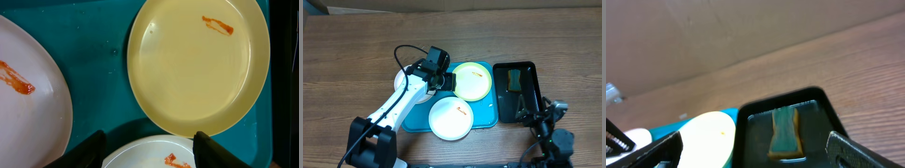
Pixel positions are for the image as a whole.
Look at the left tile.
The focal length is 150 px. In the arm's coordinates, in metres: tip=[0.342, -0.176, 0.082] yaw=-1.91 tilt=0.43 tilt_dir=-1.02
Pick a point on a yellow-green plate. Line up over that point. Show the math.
Yellow-green plate: at (196, 70)
Going straight down, the gripper lands at: (128, 103)
Offset right in the image ≈ 0.087 m
Offset up in the image ≈ 0.039 m
Image right, in the arm's axes = (cos(yaw), sin(yaw)) = (cos(-1.91), sin(-1.91)) = (-0.333, -0.943)
Image up, in the arm's axes = (-sin(yaw), cos(yaw)) = (0.943, -0.333)
Move = offset right × image right + offset up × image up = 0.087 × (-0.333, -0.943) + 0.039 × (0.943, -0.333) = (0.008, -0.095) m
New position = tip + move = (0.342, -0.176) + (0.008, -0.095) = (0.350, -0.271) m
Distance to move = √(0.008² + (-0.095)²) = 0.095 m
Lined up already (within 0.02 m)? 0.095 ≥ 0.02, so no
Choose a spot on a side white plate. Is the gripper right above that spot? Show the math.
Side white plate: at (32, 102)
Going straight down, the gripper lands at: (128, 103)
Offset right in the image ≈ -0.093 m
Offset up in the image ≈ 0.008 m
Image right, in the arm's axes = (cos(yaw), sin(yaw)) = (cos(-1.91), sin(-1.91)) = (-0.333, -0.943)
Image up, in the arm's axes = (-sin(yaw), cos(yaw)) = (0.943, -0.333)
Move = offset right × image right + offset up × image up = -0.093 × (-0.333, -0.943) + 0.008 × (0.943, -0.333) = (0.039, 0.085) m
New position = tip + move = (0.342, -0.176) + (0.039, 0.085) = (0.381, -0.091) m
Distance to move = √(0.039² + 0.085²) = 0.094 m
Lined up (within 0.02 m)? 0.094 ≥ 0.02, so no
